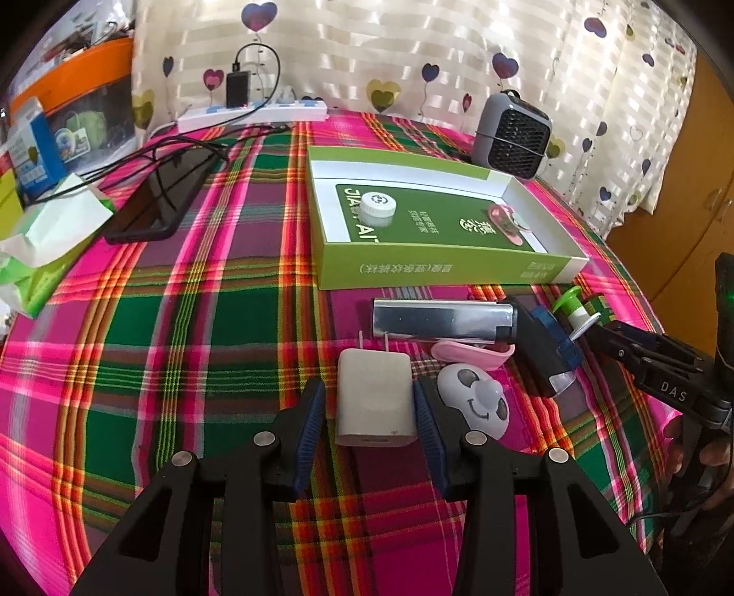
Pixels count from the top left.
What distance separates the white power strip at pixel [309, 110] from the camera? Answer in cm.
36.3 centimetres
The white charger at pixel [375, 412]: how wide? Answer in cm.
3.0 centimetres
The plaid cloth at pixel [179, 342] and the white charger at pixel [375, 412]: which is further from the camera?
the plaid cloth
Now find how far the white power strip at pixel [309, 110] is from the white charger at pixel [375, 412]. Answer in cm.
45.4 centimetres
